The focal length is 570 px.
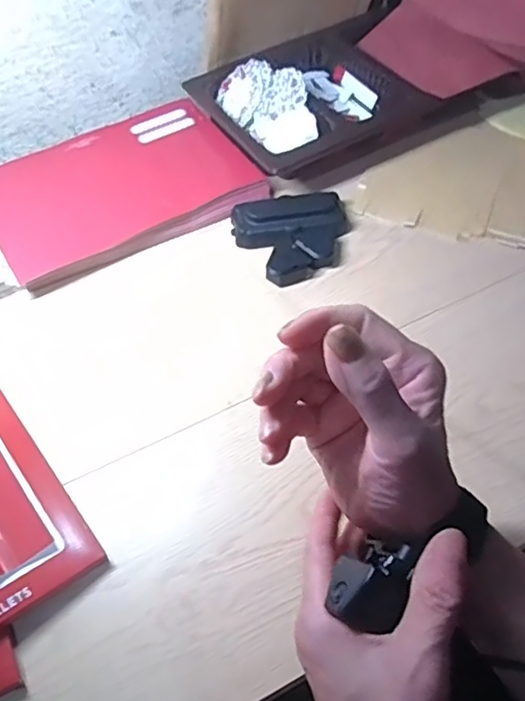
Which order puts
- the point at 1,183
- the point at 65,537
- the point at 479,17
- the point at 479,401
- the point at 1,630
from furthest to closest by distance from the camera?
the point at 479,17
the point at 1,183
the point at 479,401
the point at 65,537
the point at 1,630

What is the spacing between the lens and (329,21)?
2.305 feet

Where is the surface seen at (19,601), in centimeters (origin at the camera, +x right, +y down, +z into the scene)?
(-15.8, 16.3, 35.0)

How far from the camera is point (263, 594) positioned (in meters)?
0.38

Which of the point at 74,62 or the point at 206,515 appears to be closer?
the point at 206,515

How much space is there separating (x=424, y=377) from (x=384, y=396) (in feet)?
0.14

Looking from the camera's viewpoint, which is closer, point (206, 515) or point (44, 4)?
point (206, 515)

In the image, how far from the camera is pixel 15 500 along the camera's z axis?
1.295 feet

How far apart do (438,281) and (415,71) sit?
26.9 centimetres

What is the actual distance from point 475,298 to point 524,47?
0.29m

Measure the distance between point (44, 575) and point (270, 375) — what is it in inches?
8.93

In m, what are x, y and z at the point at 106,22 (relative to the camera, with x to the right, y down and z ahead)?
(-0.156, -0.324, 0.582)

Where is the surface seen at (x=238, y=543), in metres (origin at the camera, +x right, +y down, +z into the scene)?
(-0.018, 0.139, 0.398)

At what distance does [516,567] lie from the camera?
12.09 inches

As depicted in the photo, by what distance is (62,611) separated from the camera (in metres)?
0.36

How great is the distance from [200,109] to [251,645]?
0.54 metres

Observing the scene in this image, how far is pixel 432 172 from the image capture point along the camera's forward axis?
611 millimetres

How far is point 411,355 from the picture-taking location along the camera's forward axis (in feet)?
0.97

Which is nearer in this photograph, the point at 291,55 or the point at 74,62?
the point at 74,62

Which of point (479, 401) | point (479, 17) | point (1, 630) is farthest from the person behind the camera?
point (479, 17)

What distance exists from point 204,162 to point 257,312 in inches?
7.51

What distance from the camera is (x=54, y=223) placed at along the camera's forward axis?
0.55 meters

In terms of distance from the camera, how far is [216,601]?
1.221 feet
